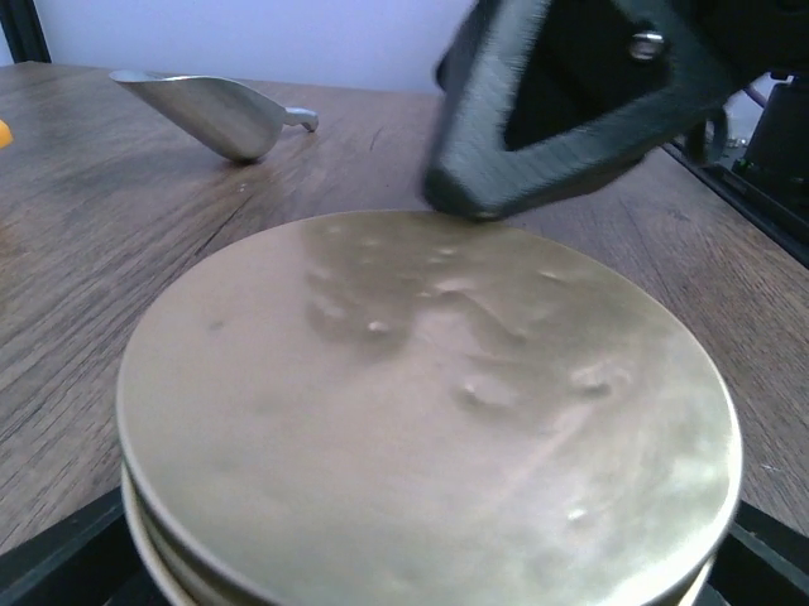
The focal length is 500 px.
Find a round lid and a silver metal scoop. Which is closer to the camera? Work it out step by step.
Round lid: at (392, 409), depth ≈ 6.1 cm
Silver metal scoop: at (229, 116), depth ≈ 29.2 cm
Compare the depths: 6.1 < 29.2
Closer to the camera: round lid
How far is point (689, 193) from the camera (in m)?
0.341
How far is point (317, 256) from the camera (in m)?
0.089
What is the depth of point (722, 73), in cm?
11.1
